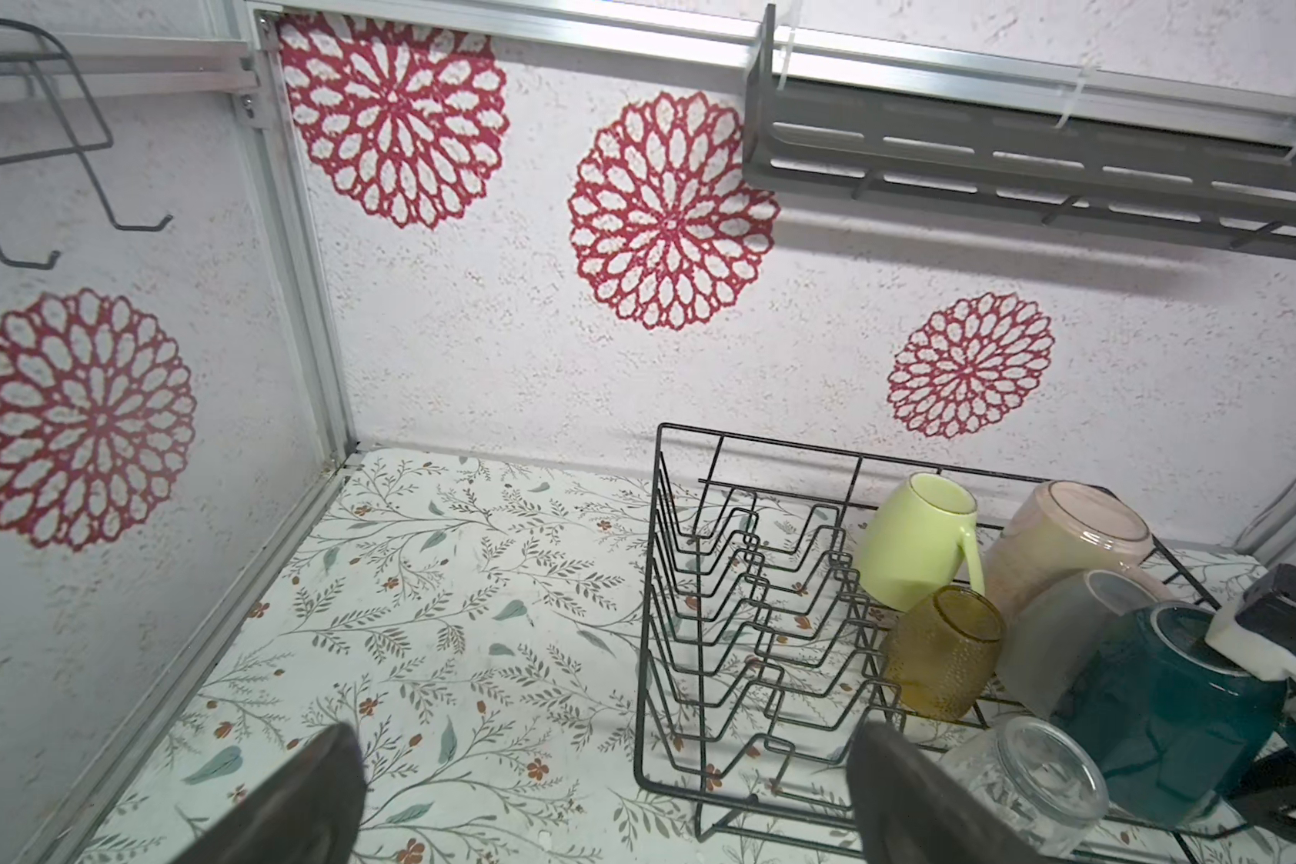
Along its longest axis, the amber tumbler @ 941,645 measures 0.100 metres.
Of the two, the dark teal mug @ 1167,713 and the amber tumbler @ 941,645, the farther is the amber tumbler.
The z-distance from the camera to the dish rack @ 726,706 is 0.425 metres.
